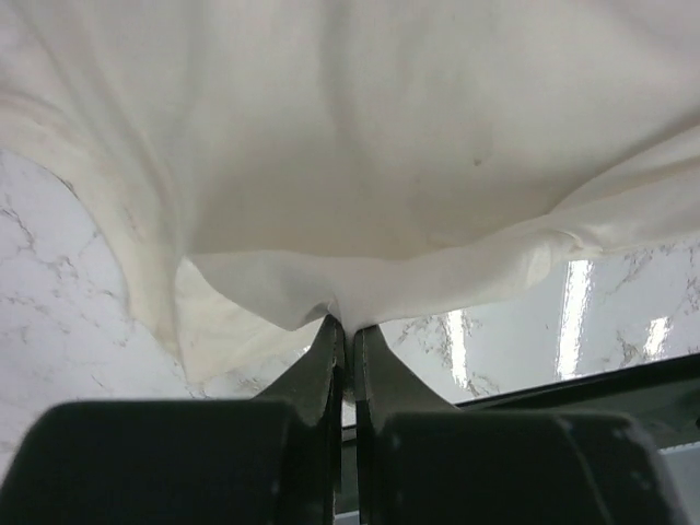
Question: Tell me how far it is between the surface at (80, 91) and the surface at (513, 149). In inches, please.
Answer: 9.9

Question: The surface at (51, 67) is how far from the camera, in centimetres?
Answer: 21.9

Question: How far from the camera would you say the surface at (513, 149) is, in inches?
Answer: 10.6

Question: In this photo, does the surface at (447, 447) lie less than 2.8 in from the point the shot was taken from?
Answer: Yes

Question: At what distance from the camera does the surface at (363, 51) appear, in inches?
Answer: 9.1

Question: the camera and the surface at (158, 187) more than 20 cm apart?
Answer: Yes

